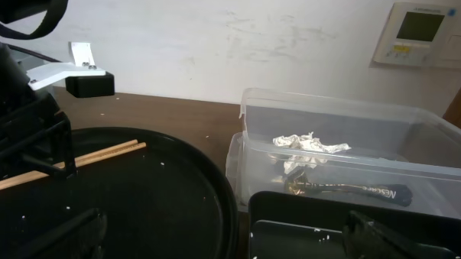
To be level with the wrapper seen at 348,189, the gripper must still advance 17.3 centimeters.
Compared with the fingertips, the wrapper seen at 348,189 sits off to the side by 15.1 centimeters to the right.
